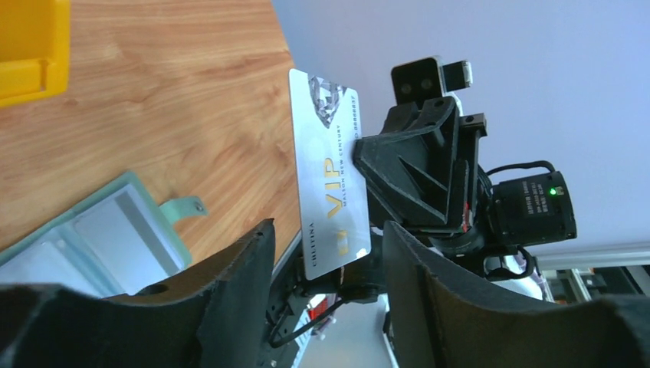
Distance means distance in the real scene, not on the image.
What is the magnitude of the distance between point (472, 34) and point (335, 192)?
0.522m

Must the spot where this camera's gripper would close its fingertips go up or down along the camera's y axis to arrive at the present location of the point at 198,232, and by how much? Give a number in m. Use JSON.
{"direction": "down", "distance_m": 0.030}

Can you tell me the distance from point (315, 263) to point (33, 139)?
0.751 feet

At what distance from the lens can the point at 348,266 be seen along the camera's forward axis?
1.373 feet

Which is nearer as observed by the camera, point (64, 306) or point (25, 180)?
point (64, 306)

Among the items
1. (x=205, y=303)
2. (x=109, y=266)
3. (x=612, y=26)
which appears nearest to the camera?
(x=205, y=303)

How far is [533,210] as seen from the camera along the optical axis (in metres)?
0.258

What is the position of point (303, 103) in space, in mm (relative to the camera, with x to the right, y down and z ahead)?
(-11, -34, 136)

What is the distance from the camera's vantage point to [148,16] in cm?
33.2

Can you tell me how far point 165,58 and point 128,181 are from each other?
0.470 feet

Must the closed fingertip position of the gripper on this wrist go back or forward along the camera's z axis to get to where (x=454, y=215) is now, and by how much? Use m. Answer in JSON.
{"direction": "forward", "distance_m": 0.055}

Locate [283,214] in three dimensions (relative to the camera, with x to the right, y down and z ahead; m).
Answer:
(-0.071, 0.040, 0.493)

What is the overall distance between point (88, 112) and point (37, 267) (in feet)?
0.407

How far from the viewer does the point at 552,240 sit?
0.261m

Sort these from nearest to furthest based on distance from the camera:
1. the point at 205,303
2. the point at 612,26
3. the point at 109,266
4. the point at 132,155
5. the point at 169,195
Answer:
1. the point at 205,303
2. the point at 109,266
3. the point at 132,155
4. the point at 169,195
5. the point at 612,26

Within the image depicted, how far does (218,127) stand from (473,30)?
43.5 cm

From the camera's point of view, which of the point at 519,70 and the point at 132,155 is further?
the point at 519,70

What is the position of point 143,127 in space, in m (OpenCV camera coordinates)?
(-0.175, -0.056, 0.307)

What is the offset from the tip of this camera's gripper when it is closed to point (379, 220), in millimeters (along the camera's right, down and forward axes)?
(32, 4, 62)

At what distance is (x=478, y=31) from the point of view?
21.15 inches

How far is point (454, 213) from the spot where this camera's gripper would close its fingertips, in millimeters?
96

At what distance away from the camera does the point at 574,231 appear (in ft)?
0.822

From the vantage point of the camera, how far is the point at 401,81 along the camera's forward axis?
285 mm

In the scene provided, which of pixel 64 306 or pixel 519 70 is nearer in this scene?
pixel 64 306

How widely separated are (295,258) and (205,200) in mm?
174

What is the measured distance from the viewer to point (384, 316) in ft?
2.608

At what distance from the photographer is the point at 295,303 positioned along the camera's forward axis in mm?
456
